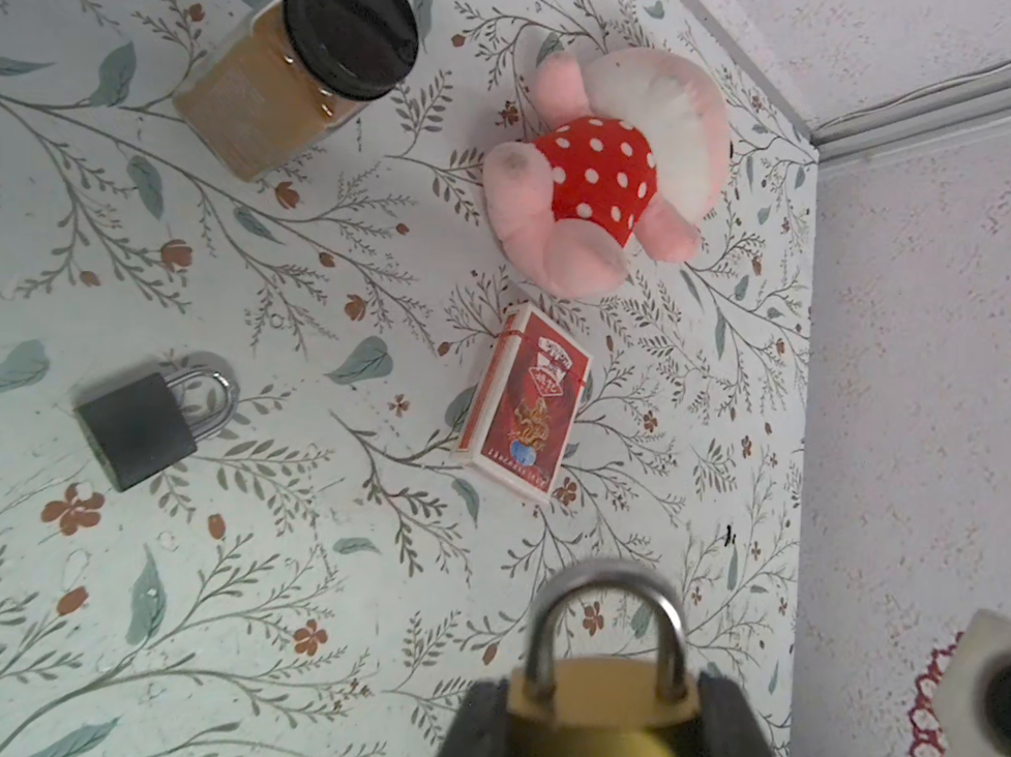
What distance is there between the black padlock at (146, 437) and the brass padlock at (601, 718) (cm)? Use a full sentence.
Measured in 3D, the distance from the black padlock at (146, 437) to the brass padlock at (601, 718) is 24.0 cm.

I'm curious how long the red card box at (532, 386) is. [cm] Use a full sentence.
The span of the red card box at (532, 386) along its longest direction is 8.9 cm.

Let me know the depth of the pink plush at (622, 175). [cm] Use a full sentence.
The pink plush at (622, 175) lies at roughly 38.7 cm from the camera.

